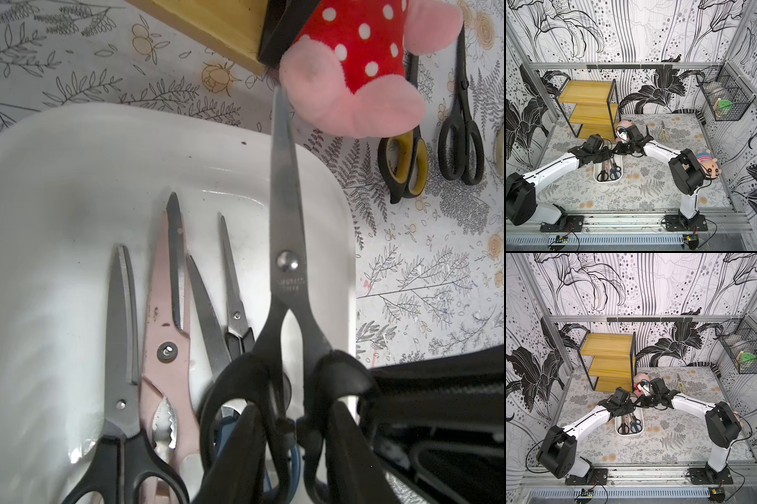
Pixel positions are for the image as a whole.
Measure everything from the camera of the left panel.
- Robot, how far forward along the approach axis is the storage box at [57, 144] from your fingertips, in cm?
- Close to 4.9 centimeters.
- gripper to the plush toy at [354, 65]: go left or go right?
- My answer: right.
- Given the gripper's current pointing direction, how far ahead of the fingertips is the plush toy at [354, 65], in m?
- 0.141 meters forward.
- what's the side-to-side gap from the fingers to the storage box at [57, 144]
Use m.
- Around 0.087 meters left.
